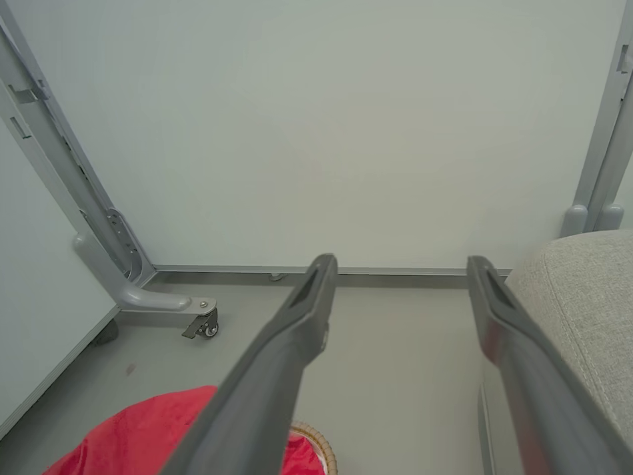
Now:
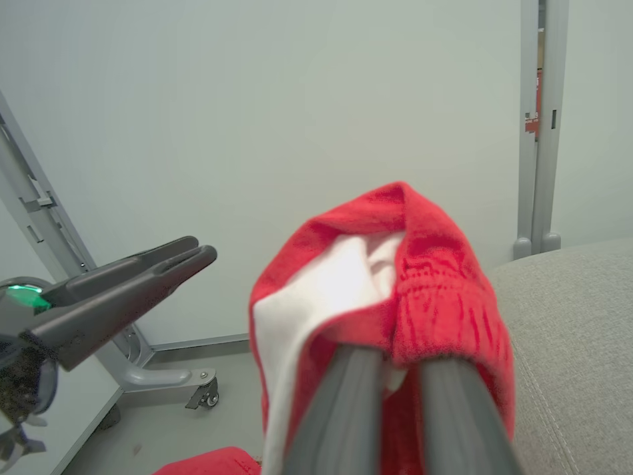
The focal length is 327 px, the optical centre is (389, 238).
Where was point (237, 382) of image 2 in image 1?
[238, 314]
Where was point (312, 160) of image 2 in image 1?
[342, 75]
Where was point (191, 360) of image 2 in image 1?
[196, 285]
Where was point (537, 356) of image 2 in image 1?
[617, 374]
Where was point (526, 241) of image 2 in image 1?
[582, 209]
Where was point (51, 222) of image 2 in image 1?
[46, 117]
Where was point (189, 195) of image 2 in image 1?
[194, 102]
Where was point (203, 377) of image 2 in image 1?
[202, 306]
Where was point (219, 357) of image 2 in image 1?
[223, 286]
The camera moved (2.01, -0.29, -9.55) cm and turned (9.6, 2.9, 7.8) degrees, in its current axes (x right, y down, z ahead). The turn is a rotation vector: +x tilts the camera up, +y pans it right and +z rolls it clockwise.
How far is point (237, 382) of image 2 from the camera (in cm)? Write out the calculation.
Same point in image 1: (238, 314)
Lens distortion: small
Corrected for the turn = (238, 314) rotated by (-9.6, -2.9, -7.8) degrees = (224, 401)
Parallax in y = 401 - 382 = 19 px
Pixels from centre = 401 - 238 = 163 px
Depth = (focal length * move down - pixels from centre * move ahead) / parallax = (327 * (-0.29) - 163 * (-9.55)) / 19 = (-94.83 - (-1556.65)) / 19 = 1461.82 / 19 = 76.9 cm
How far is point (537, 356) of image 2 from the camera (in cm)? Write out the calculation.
Same point in image 1: (617, 374)
Lens distortion: small
Corrected for the turn = (617, 374) rotated by (-9.6, -2.9, -7.8) degrees = (631, 403)
Parallax in x = 631 - 537 = 94 px
Pixels from centre = 631 - 389 = 242 px
Depth = (focal length * move right - pixels from centre * move ahead) / parallax = (327 * 2.01 - 242 * (-9.55)) / 94 = (657.27 - (-2311.1)) / 94 = 2968.37 / 94 = 31.6 cm
